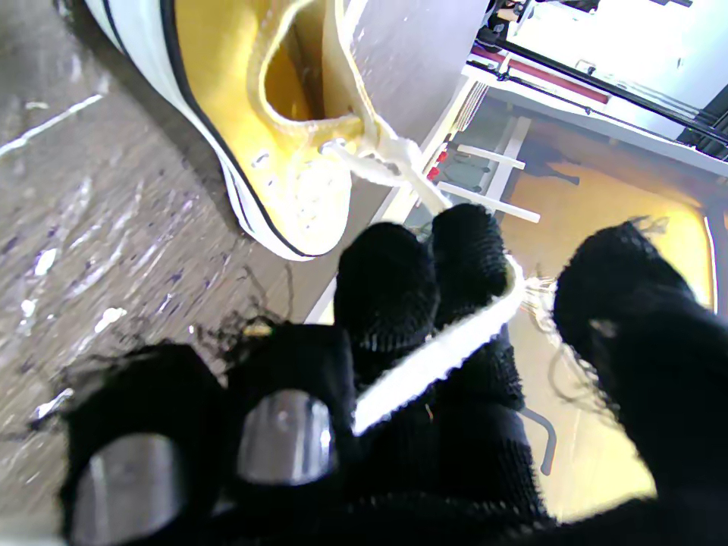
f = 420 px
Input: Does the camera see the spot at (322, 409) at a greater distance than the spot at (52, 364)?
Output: no
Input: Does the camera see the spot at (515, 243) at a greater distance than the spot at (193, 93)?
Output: yes
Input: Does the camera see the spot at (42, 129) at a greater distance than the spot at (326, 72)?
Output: no
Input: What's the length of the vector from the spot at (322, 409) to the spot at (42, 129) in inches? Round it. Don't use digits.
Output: five inches
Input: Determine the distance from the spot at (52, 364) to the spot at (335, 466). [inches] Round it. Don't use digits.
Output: six inches
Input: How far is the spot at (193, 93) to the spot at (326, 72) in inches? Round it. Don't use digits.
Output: two inches
